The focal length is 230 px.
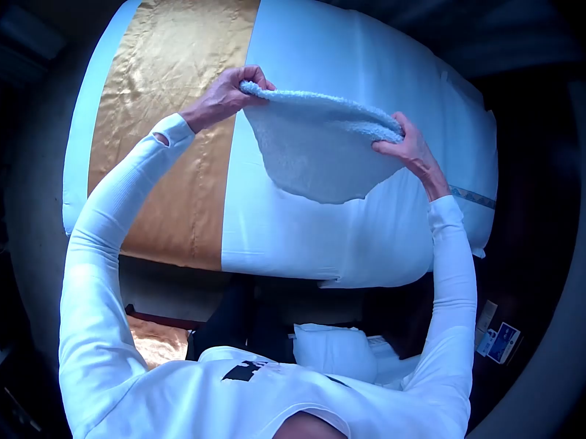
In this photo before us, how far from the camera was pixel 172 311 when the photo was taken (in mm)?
999

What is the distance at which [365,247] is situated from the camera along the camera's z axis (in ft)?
2.45

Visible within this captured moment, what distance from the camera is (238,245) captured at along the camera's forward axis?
64.7cm

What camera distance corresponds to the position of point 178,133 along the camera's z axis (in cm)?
23.6

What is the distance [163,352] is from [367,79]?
52.35 inches

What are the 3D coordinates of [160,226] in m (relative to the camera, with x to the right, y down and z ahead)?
(-0.393, 0.020, 0.591)

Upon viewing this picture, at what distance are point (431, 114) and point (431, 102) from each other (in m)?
0.06

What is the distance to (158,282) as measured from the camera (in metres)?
0.99

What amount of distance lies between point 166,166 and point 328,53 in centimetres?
66.3

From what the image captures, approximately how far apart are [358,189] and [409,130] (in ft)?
0.82

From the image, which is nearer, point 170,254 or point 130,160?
point 130,160

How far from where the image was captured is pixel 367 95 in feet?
2.13

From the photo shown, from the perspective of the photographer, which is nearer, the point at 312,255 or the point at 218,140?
the point at 218,140

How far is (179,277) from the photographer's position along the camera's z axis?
97.7 centimetres

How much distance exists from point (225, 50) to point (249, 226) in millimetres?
563

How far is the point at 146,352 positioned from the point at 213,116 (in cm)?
99.5

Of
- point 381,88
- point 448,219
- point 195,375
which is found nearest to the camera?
point 195,375

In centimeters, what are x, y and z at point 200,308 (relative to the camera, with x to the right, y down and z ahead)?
(-44.7, 43.7, 98.1)

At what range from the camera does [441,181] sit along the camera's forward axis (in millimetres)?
283

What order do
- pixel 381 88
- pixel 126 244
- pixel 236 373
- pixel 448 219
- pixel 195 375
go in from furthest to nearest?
pixel 381 88 > pixel 126 244 > pixel 448 219 > pixel 236 373 > pixel 195 375

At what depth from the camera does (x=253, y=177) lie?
615mm

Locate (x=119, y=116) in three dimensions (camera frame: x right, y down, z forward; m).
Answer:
(-0.527, -0.318, 0.484)

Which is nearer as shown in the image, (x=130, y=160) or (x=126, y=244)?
(x=130, y=160)
